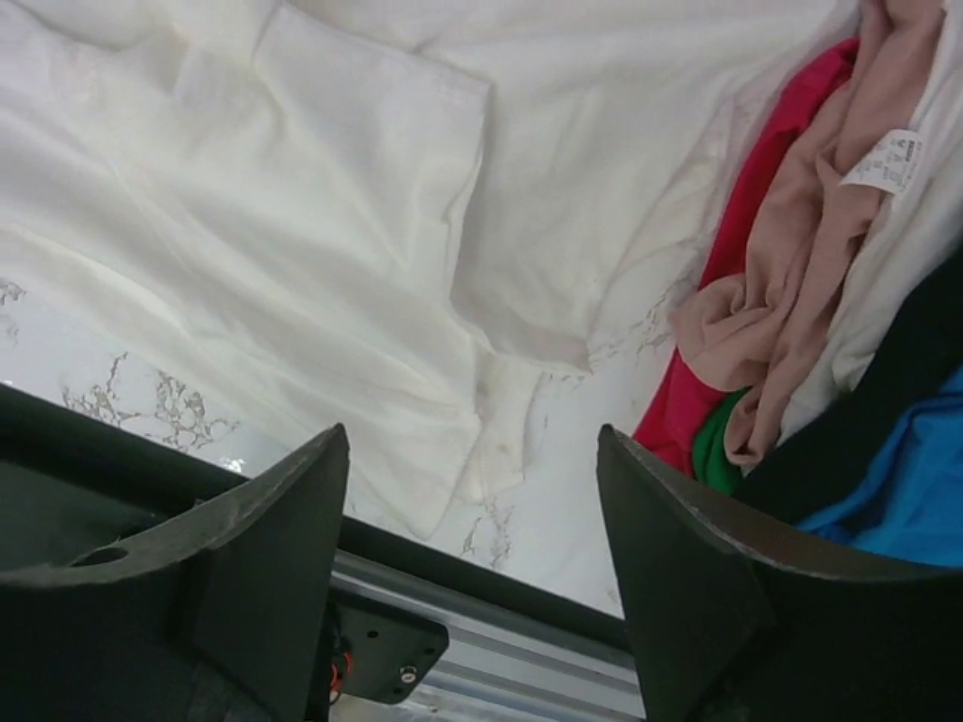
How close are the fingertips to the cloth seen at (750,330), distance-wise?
160 mm

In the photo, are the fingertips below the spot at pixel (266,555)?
no

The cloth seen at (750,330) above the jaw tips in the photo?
yes

